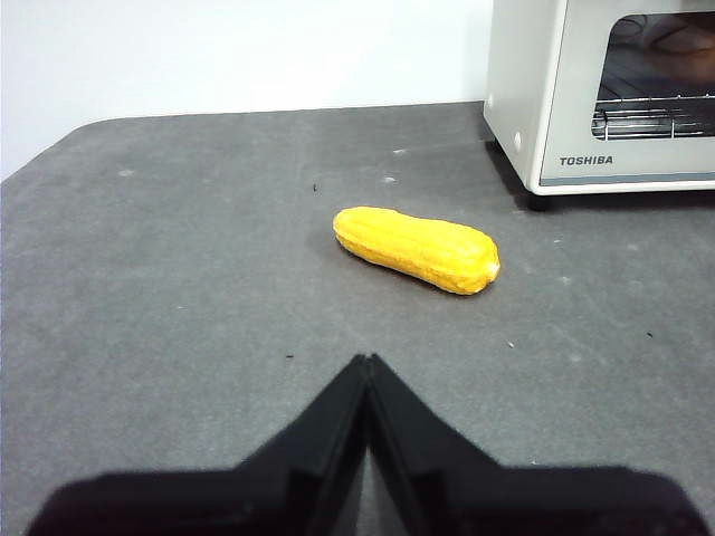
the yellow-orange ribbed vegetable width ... 3.9 cm
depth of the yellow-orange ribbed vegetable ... 32.7 cm
